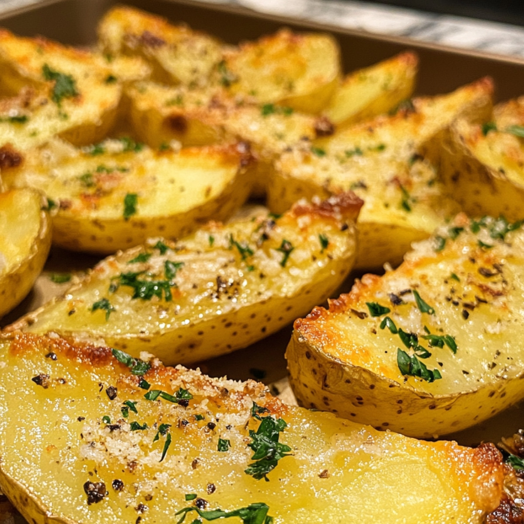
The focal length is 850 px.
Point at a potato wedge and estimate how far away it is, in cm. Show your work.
Location: (210, 284)
Endpoints: (11, 329), (354, 245)
Apparent size = sqrt((354 - 11)^2 + (329 - 245)^2) = 353 px
True size ≈ 7.9 cm
Depth = focal length * true size / apparent size = 850 * 7.9 / 353 = 19.0 cm
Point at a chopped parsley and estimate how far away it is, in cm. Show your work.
Location: (266, 444)
Endpoints: (263, 477), (268, 409)
Apparent size = sqrt((268 - 263)^2 + (477 - 409)^2) = 68 px
True size ≈ 1.3 cm
Depth = focal length * true size / apparent size = 850 * 1.3 / 68 = 16.2 cm
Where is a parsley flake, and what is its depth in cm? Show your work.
Location: (60, 84)
Endpoints: (44, 63), (70, 97)
Apparent size = sqrt((70 - 44)^2 + (97 - 63)^2) = 43 px
True size ≈ 1.3 cm
Depth = focal length * true size / apparent size = 850 * 1.3 / 43 = 25.7 cm
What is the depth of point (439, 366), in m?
0.173
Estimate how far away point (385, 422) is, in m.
0.173
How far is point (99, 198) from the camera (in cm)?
21.5
